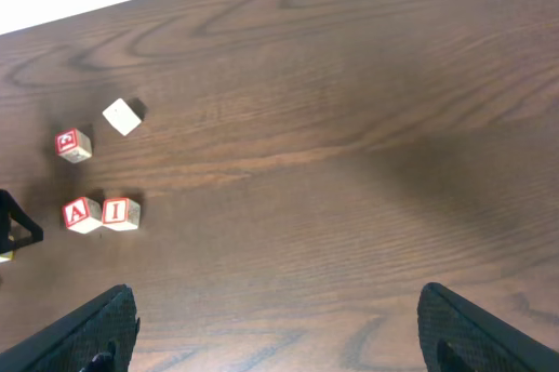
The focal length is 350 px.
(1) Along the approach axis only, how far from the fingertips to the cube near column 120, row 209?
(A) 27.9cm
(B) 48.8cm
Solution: A
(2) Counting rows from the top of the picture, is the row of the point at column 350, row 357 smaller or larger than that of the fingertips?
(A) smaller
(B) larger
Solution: B
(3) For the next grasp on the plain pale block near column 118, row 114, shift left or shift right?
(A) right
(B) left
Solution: B
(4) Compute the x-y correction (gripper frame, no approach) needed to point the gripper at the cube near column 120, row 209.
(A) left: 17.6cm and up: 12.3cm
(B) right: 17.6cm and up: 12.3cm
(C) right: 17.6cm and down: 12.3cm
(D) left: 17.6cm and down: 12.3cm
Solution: D
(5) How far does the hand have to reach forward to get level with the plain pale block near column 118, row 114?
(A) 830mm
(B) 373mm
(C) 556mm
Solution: B
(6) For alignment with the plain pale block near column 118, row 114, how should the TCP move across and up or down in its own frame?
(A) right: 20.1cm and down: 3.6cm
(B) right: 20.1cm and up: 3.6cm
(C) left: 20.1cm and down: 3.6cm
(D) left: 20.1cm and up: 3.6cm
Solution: C
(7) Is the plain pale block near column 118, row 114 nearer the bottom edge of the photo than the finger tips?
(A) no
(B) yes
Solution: A
